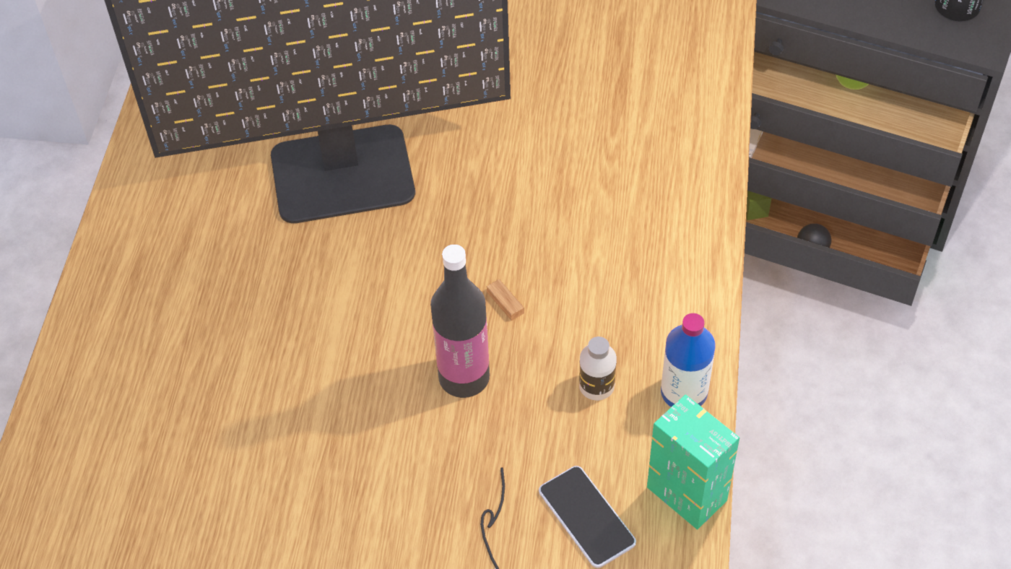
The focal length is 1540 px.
Give me the depth of the bottle seen at (597, 369). Give it in m. 2.19 meters
What distance is the block seen at (505, 300) from the camera at? Give it in m. 2.33 meters
Less than 6 meters between the lens and the surface at (828, 341)? Yes
Range to the surface at (735, 511)? Give it in m. 2.85 meters
how far away is the surface at (317, 188) from the camera in this shot
Give it in m. 2.48 meters
depth from camera for the surface at (406, 80)
Give it in m. 2.35 meters
Using depth, how far is the surface at (317, 188) from the block seen at (505, 300)? Give it in m. 0.38 meters
how far away is the surface at (453, 207) from the camera in this shot
Give it in m. 2.46 meters
